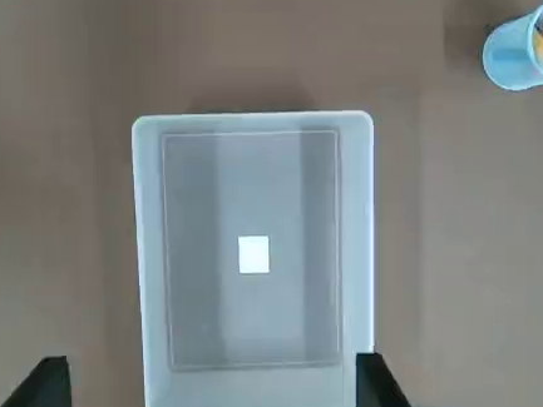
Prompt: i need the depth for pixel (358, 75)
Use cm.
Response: Looks like 57.5 cm.

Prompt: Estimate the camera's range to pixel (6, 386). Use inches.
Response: Roughly 23.1 in from the viewpoint.

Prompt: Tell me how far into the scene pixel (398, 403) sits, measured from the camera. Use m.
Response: Depth: 0.113 m.

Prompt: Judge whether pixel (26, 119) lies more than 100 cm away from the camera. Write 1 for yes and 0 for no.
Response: 0

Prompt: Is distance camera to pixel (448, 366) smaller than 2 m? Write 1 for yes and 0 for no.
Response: 1

